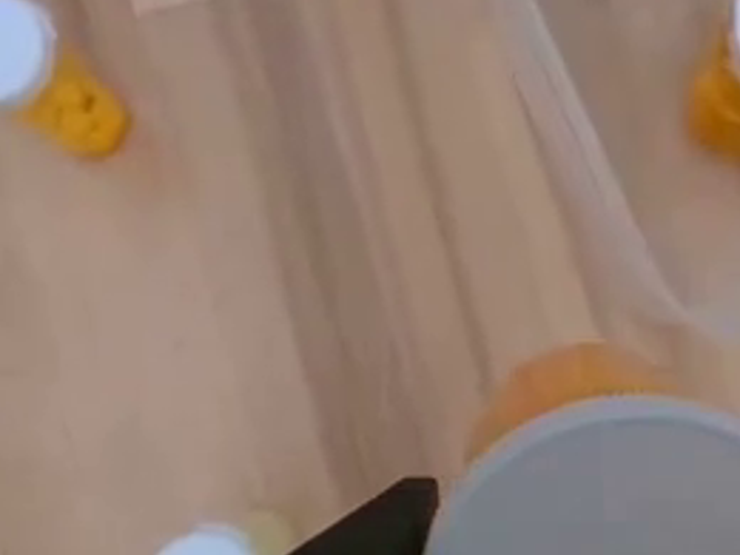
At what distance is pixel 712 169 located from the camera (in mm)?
272

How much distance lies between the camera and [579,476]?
0.081 m

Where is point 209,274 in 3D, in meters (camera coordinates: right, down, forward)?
(-0.045, 0.000, 0.283)

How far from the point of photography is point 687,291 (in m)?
0.268

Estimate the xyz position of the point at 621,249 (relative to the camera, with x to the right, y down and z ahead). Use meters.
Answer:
(0.075, -0.009, 0.271)

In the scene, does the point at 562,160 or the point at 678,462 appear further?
the point at 562,160

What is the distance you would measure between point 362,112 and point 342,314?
0.060 meters

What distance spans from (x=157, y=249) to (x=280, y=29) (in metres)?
0.074

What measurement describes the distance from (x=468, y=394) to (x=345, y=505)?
4.8 cm

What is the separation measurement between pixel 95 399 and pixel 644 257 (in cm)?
16.4

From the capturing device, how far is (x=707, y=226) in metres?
0.270

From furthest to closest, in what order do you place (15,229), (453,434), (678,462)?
(15,229) → (453,434) → (678,462)

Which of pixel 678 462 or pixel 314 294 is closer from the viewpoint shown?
pixel 678 462

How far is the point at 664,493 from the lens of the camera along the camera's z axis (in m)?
0.080

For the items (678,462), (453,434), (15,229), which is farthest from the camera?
(15,229)

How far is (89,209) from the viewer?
28.9 cm

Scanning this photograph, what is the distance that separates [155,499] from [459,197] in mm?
123

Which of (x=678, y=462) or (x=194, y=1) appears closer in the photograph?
(x=678, y=462)

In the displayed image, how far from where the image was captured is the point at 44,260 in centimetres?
28.9

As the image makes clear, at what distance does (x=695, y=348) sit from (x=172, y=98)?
0.561ft

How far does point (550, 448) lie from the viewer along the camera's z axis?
8.1cm

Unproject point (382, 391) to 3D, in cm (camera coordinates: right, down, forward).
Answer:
(0.5, 3.3, 27.3)

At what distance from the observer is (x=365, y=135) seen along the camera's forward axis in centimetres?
28.3
